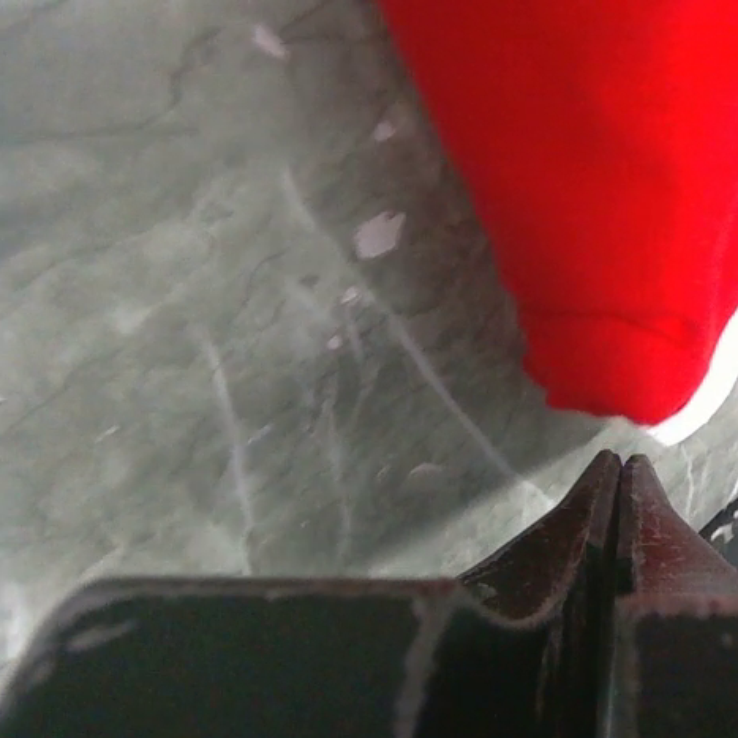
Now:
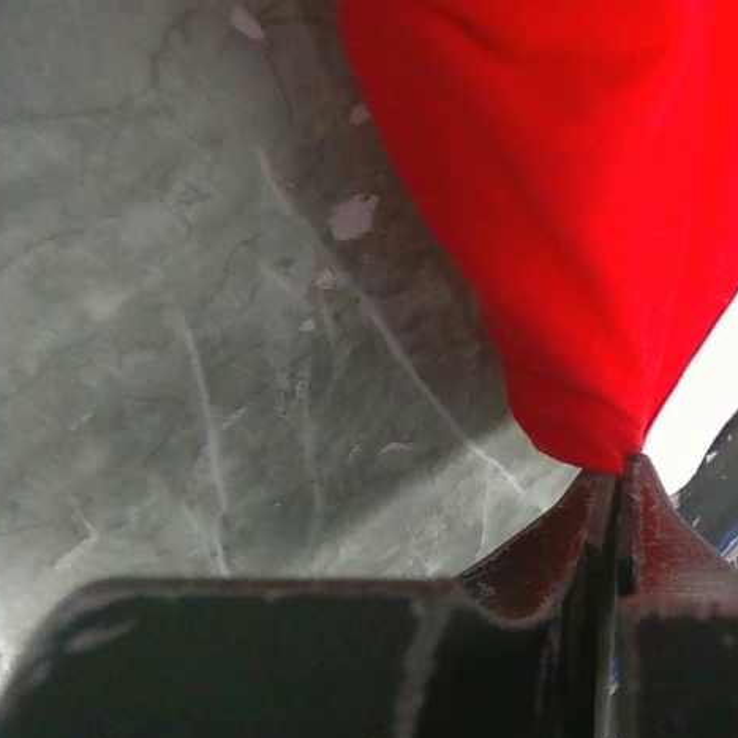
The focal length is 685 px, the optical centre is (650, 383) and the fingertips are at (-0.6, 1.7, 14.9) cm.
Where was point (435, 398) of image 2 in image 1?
[468, 419]
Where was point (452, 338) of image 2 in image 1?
[485, 358]
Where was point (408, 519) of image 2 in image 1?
[440, 542]
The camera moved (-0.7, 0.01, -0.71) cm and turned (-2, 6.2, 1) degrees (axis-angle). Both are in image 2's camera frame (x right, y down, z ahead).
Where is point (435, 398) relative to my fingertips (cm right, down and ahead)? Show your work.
Same point in image 1: (468, 419)
Lens distortion: small
Corrected for the turn = (468, 419) rotated by (2, -6.2, -1) degrees = (387, 400)
Disparity in x = 387 - 435 = -48 px
Pixels from centre = 387 - 650 = -263 px
Depth = (focal length · move right - pixels from centre · move ahead) / disparity = (685 · (-0.7) - (-263) · (-0.71)) / (-48) = (-479.5 - 186.73) / (-48) = -666.23 / (-48) = 13.9 cm
Right of the camera = (x - centre x) · depth / focal length = (435 - 650) · 13.9 / 685 = -4.4 cm
Down from the camera = (y - centre y) · depth / focal length = (398 - 383) · 13.9 / 685 = 0.3 cm
Offset = (right, down, depth) - fingertips = (-4.4, 0.3, 13.9) - (-0.6, 1.7, 14.9) = (-3.8, -1.4, -1.0) cm
Would the fingertips close on that exact spot? maybe
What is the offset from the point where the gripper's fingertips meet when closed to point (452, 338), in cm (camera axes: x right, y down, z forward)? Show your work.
Same point in image 1: (485, 358)
Lens distortion: small
Corrected for the turn = (485, 358) rotated by (2, -6.2, -1) degrees = (403, 336)
Disparity in x = 403 - 452 = -49 px
Pixels from centre = 403 - 650 = -247 px
Depth = (focal length · move right - pixels from centre · move ahead) / disparity = (685 · (-0.7) - (-247) · (-0.71)) / (-49) = (-479.5 - 175.37) / (-49) = -654.87 / (-49) = 13.4 cm
Right of the camera = (x - centre x) · depth / focal length = (452 - 650) · 13.4 / 685 = -3.9 cm
Down from the camera = (y - centre y) · depth / focal length = (338 - 383) · 13.4 / 685 = -0.9 cm
Offset = (right, down, depth) - fingertips = (-3.9, -0.9, 13.4) - (-0.6, 1.7, 14.9) = (-3.3, -2.6, -1.5) cm
Would the fingertips close on that exact spot? no
